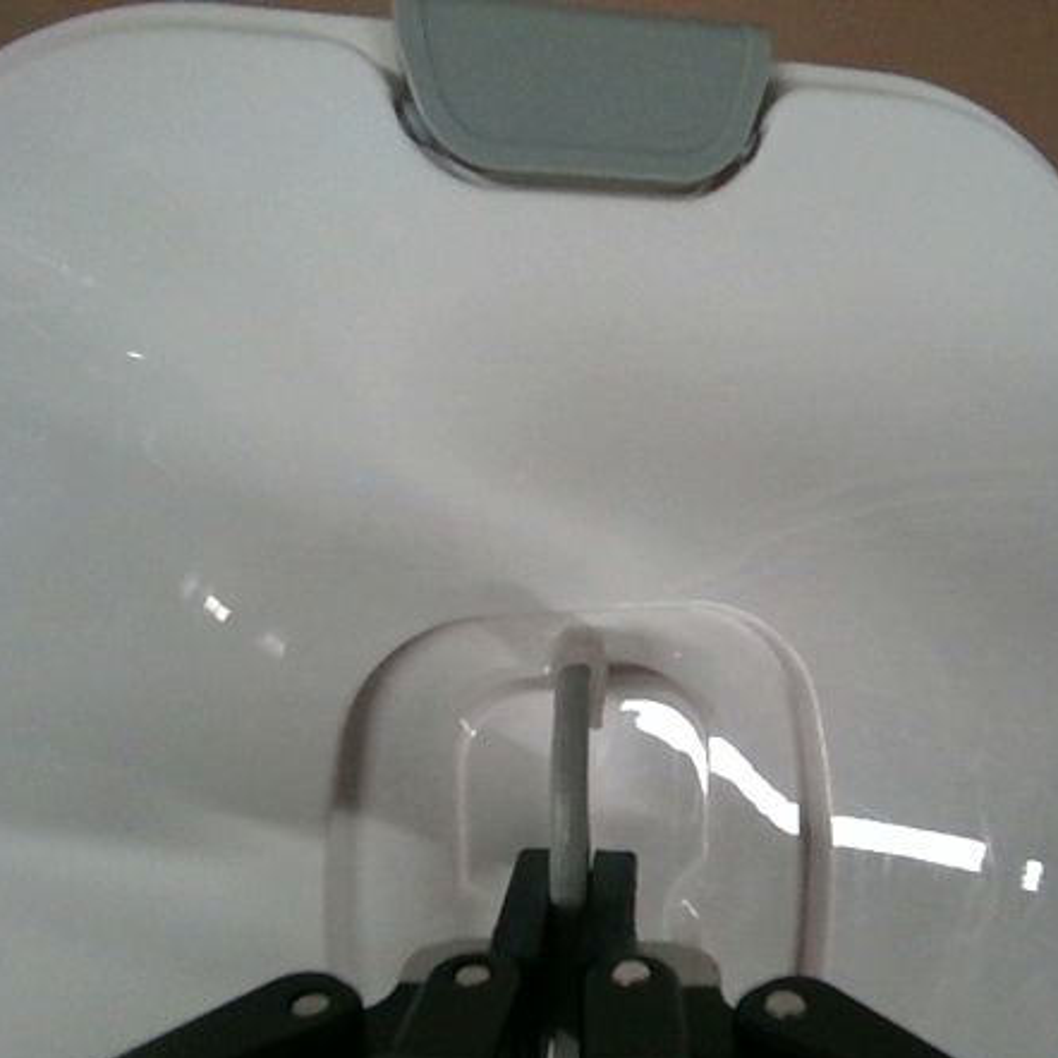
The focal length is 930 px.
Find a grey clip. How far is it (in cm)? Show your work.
Location: (537, 94)
Edge pixels: (408, 80), (758, 112)
Span in the image = √((758 − 408)² + (112 − 80)²) = 351 px
True span ≈ 5.6 cm
Depth = focal length × true span ÷ span in the image = 930 × 5.6 ÷ 351 = 14.8 cm
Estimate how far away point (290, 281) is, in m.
0.152
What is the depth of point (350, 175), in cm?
15.0
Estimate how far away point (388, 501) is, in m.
0.159
